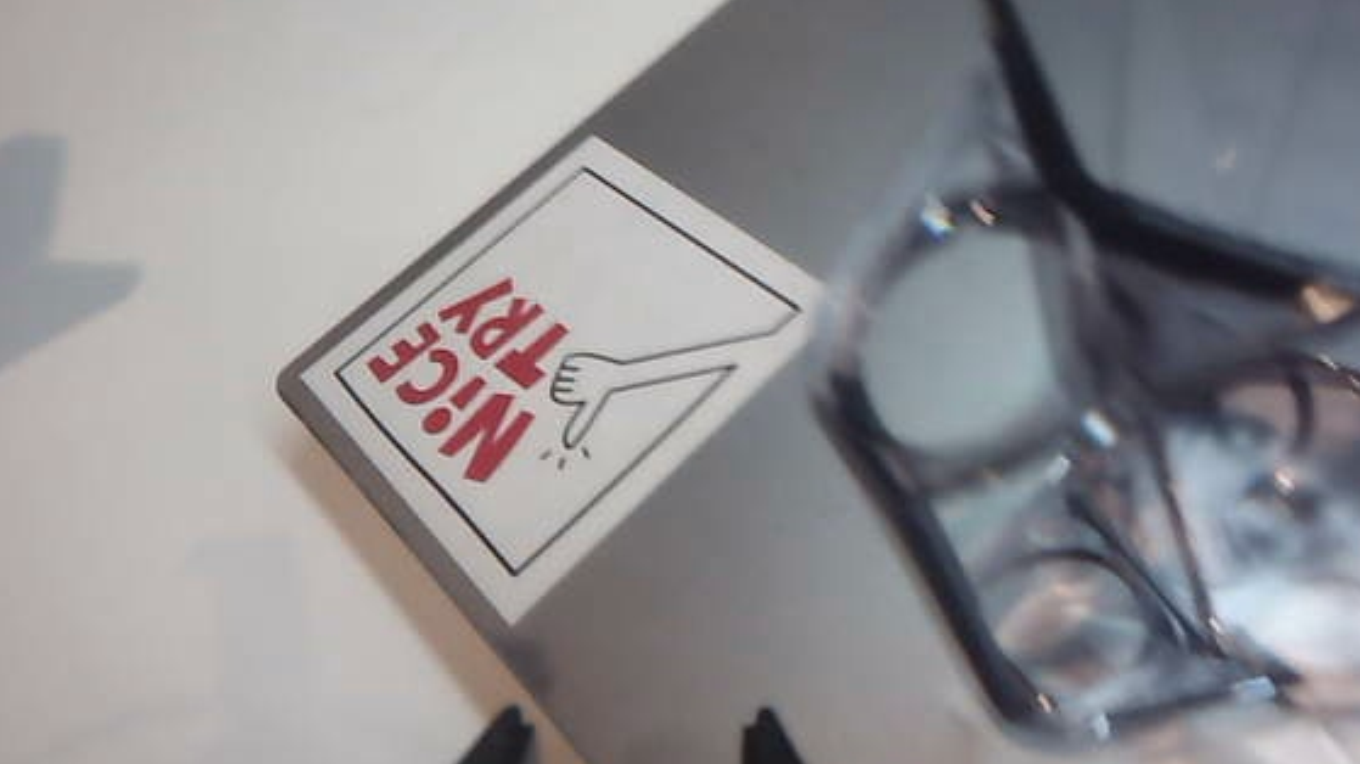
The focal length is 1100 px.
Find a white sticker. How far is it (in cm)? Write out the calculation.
Location: (553, 366)
Opposite edges: (404, 500), (729, 225)
Size in pixels = √((729 - 404)² + (500 - 225)²) = 426 px
True size ≈ 9.1 cm
Distance from the camera = focal length × true size / size in pixels = 1100 × 9.1 / 426 = 23.5 cm
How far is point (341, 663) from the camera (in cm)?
23.0
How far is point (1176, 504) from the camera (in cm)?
18.4
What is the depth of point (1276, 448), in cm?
18.5
